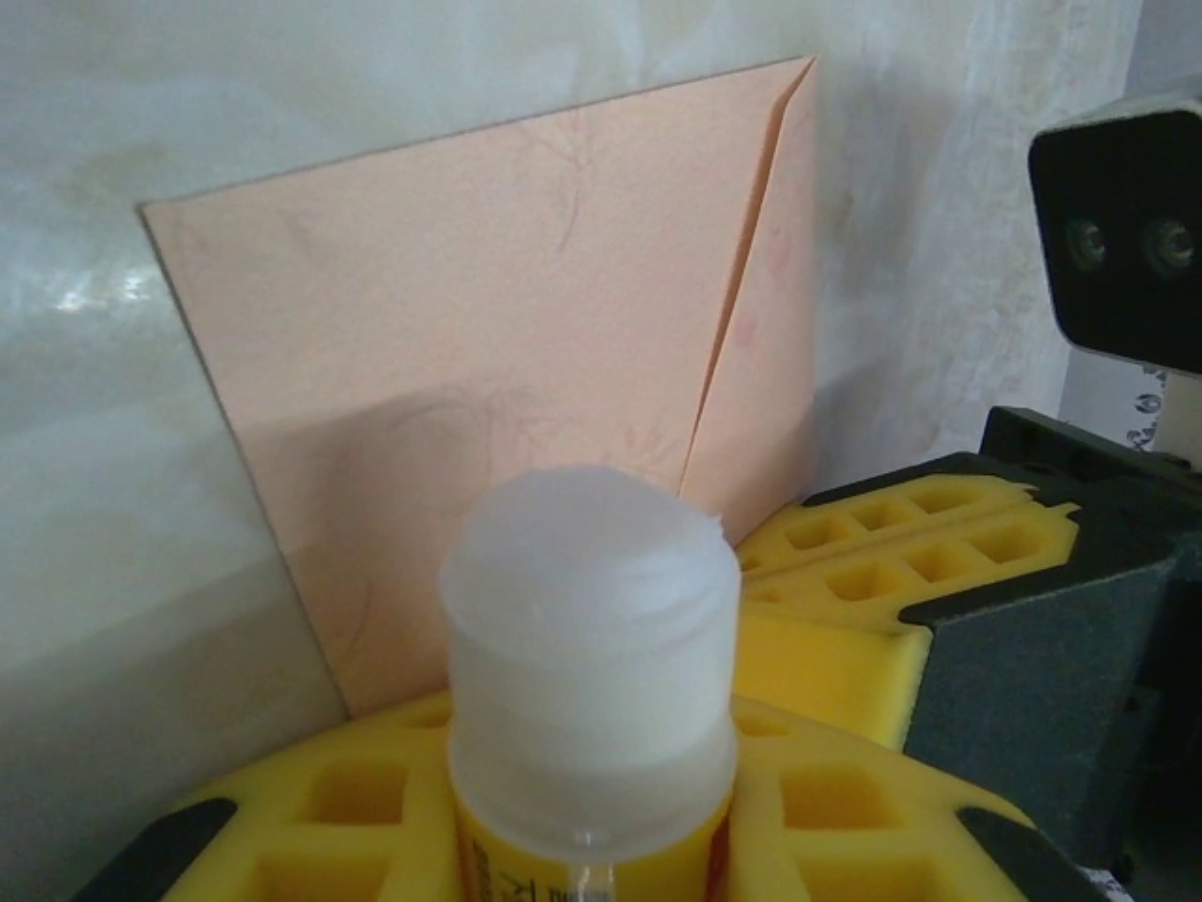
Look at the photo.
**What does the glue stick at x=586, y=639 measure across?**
About 0.021m across.

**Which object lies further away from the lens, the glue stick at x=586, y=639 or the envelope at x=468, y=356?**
That's the envelope.

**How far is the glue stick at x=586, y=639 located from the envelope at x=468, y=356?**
I get 0.043m.

